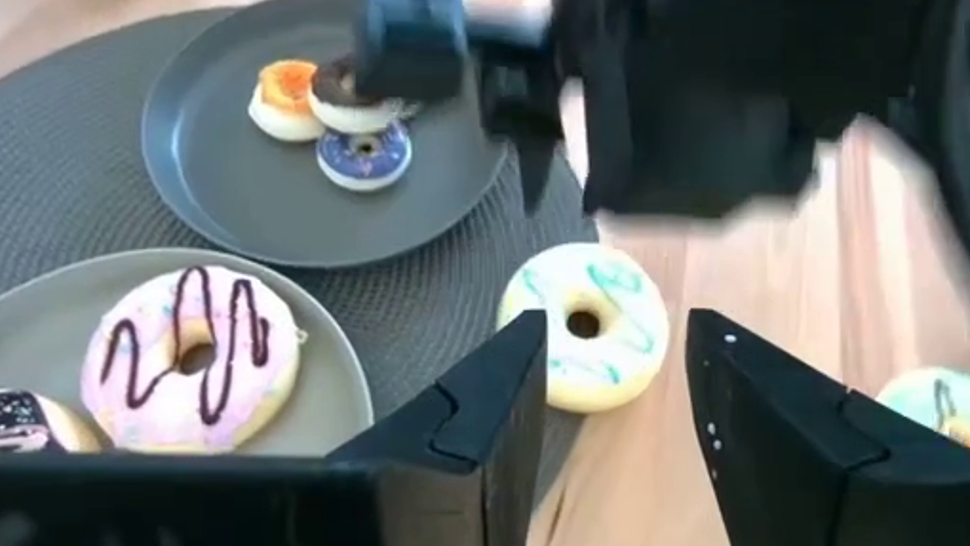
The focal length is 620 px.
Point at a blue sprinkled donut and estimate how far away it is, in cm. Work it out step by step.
Pixel: (362, 158)
Edges: (319, 164), (412, 153)
Size in pixels = sqrt((412 - 319)^2 + (164 - 153)^2) = 94 px
True size ≈ 4.9 cm
Depth = focal length * true size / size in pixels = 620 * 4.9 / 94 = 32.3 cm
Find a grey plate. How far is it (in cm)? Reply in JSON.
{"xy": [244, 187], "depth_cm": 32.9}
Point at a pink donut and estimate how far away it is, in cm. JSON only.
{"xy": [168, 409], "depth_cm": 24.5}
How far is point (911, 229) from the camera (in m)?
0.397
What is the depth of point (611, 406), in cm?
28.6
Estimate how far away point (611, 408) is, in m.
0.287
